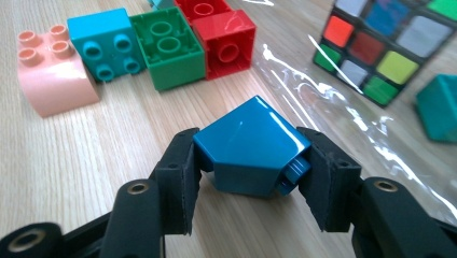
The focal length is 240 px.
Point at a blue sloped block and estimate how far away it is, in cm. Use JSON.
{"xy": [250, 149], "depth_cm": 7.6}
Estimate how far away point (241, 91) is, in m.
0.146
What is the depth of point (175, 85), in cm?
13.9
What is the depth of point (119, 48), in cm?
12.9
